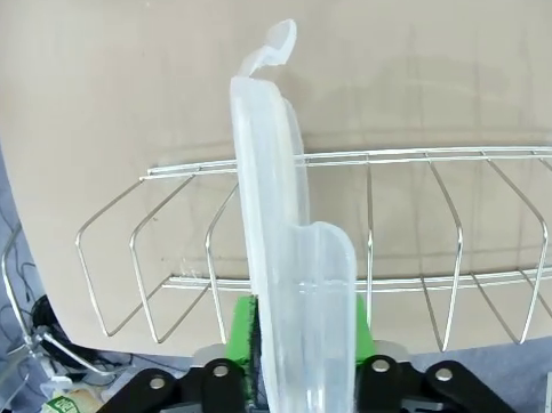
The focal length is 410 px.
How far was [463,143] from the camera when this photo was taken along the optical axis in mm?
239

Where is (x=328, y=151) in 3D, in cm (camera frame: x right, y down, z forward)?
(3.3, -3.5, 25.7)

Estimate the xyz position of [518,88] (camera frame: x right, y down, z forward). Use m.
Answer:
(0.150, -0.073, 0.220)

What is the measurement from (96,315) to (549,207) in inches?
14.93

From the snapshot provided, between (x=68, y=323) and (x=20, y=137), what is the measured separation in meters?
0.183

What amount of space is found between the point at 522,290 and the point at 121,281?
316mm

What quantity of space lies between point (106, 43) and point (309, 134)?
0.504ft

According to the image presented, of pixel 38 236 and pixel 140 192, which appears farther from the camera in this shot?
pixel 38 236

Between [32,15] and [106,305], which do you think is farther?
[106,305]

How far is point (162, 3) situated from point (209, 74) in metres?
0.058

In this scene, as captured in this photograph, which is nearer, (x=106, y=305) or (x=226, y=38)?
(x=226, y=38)

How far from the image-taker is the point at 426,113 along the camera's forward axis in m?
0.237

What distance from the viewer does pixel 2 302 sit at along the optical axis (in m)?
1.706

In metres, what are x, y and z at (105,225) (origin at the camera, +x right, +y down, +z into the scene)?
(-0.134, 0.015, 0.308)

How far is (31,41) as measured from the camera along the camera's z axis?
265 mm

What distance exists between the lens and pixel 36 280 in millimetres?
1569

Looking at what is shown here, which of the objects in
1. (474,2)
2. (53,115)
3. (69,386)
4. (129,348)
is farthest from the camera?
(69,386)

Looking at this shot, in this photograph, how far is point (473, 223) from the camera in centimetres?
25.5

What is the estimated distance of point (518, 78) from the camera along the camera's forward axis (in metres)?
0.218

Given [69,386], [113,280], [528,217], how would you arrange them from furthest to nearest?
[69,386]
[113,280]
[528,217]

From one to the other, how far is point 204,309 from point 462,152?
221mm

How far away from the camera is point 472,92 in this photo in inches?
8.94

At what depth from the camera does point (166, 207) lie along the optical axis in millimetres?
291
